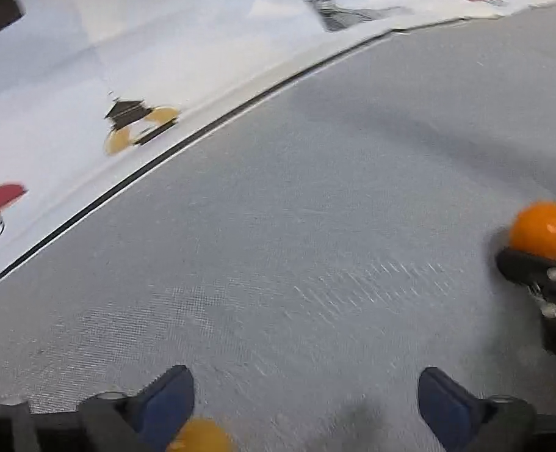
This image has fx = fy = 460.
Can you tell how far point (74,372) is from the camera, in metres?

0.194 metres.

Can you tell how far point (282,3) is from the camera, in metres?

0.401 metres.

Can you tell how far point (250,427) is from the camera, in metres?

0.173 metres.

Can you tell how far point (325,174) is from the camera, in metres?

0.270 metres.

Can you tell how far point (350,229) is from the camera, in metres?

0.241 metres.

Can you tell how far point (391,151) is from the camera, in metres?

0.279 metres.

